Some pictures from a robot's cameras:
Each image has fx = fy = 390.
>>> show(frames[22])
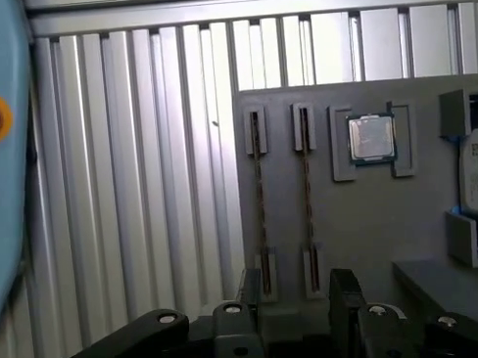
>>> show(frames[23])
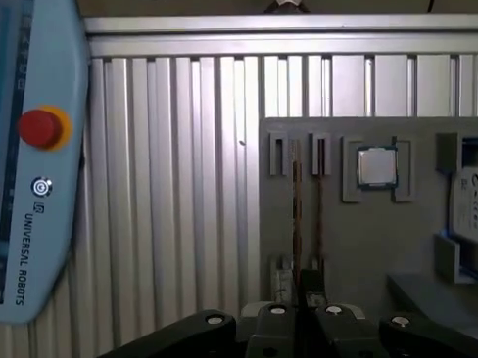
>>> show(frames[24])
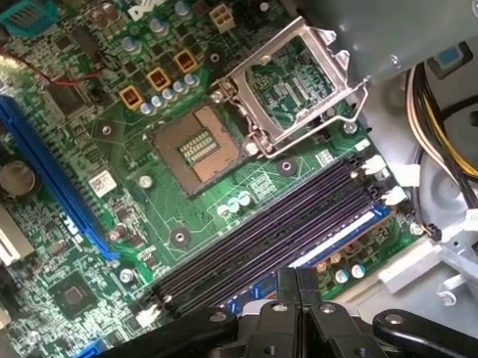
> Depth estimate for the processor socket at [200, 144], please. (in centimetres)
22.3
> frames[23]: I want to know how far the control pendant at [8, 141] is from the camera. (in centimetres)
32.1
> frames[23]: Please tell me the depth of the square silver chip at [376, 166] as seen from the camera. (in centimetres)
33.8
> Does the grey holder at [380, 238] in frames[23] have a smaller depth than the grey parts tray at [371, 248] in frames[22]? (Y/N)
N
